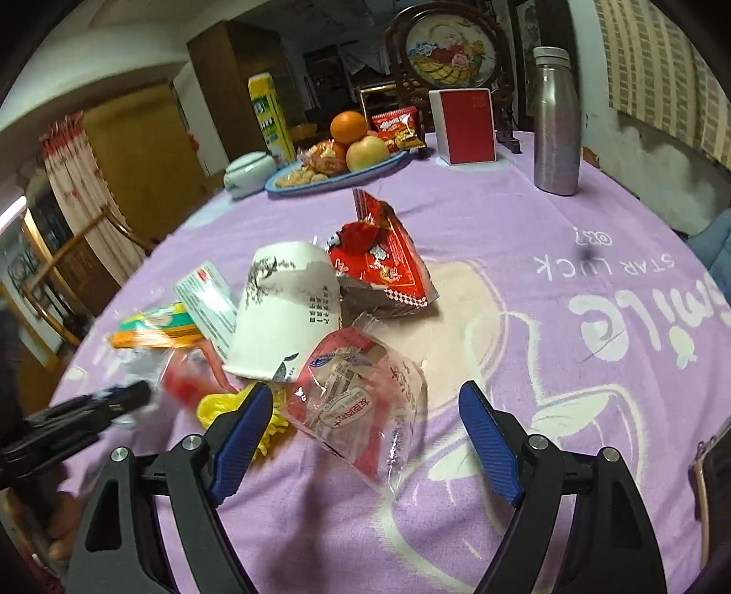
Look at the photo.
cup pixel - (283, 315)
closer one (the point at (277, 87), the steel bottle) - the steel bottle
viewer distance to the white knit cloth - not in view
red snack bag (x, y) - (384, 261)
